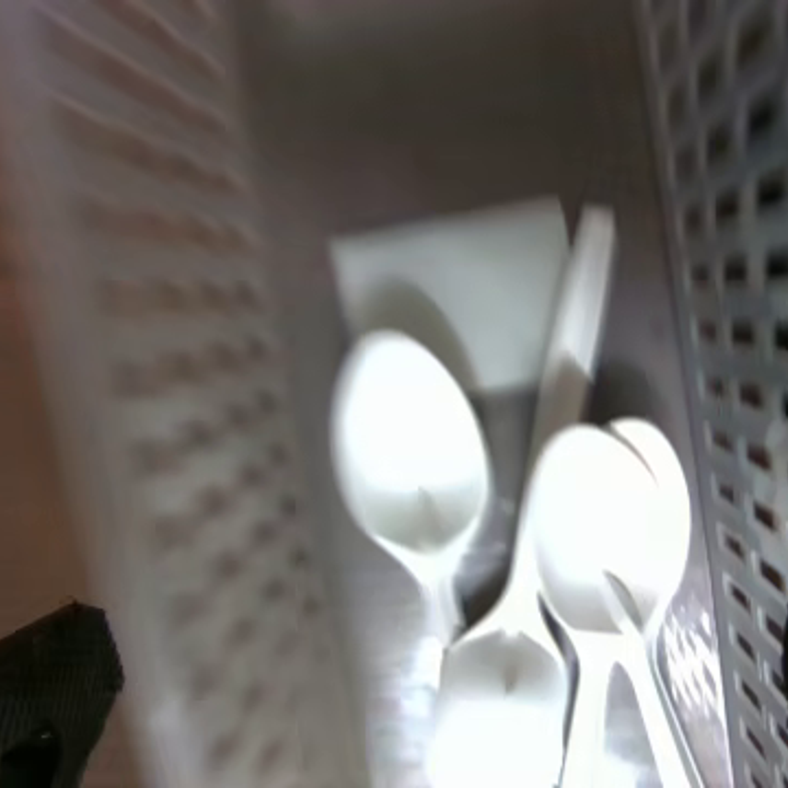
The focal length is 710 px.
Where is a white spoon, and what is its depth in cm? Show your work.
Pixel: (408, 441)
Edges: (353, 515), (485, 450)
Size in the image = √((485 − 353)² + (515 − 450)²) = 147 px
Real size ≈ 4.0 cm
Depth = focal length × real size / size in the image = 710 × 4.0 / 147 = 19.3 cm
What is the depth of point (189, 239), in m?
0.194
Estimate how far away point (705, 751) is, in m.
0.203
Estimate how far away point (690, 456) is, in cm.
19.3
